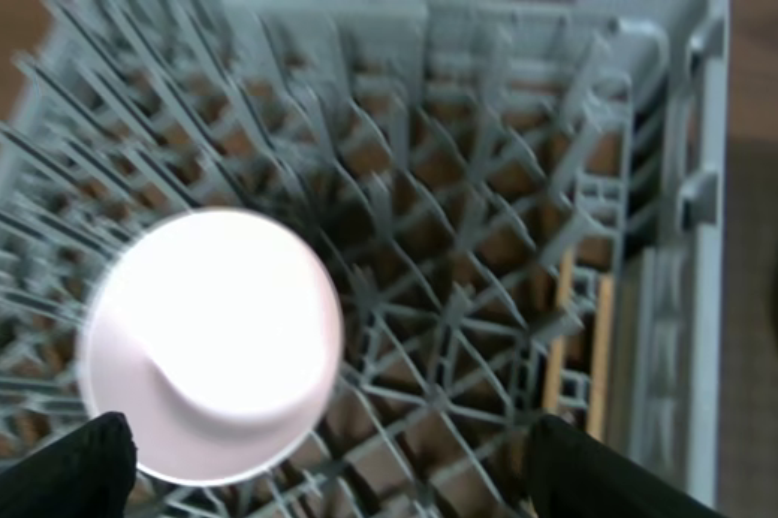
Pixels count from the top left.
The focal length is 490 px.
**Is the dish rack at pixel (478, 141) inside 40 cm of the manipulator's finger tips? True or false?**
true

